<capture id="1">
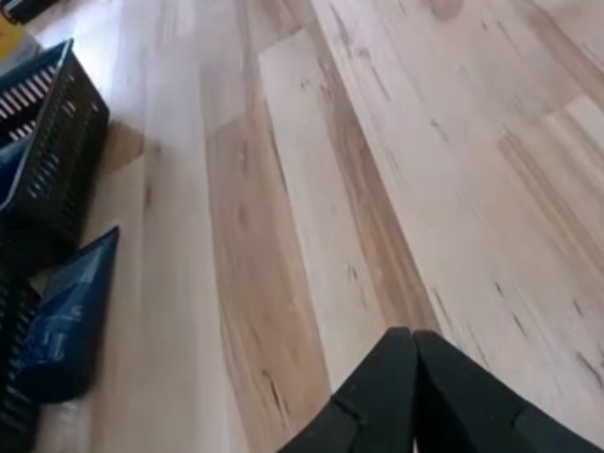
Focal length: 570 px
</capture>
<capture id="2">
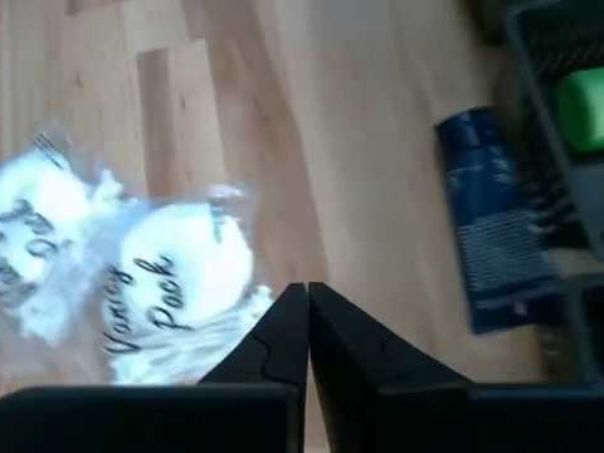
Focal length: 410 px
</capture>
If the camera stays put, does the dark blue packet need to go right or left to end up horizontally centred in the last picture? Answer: left
